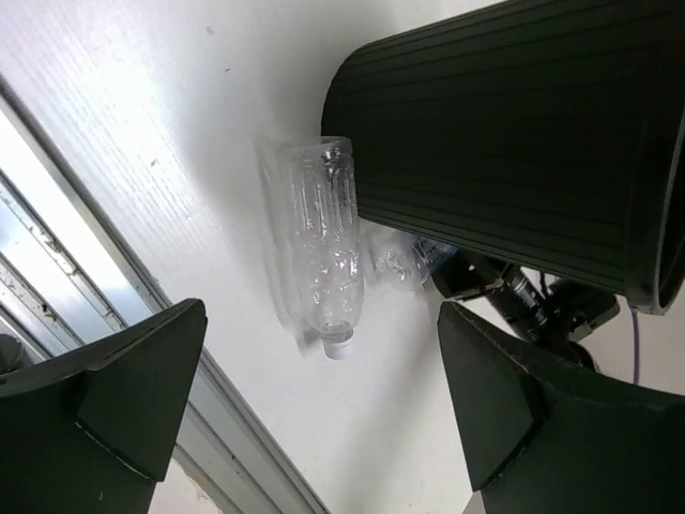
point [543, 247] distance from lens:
0.265 metres
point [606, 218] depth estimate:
0.220 metres
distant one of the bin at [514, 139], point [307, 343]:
point [307, 343]
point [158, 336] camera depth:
0.113 metres
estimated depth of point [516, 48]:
0.251 metres
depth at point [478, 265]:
0.486 metres
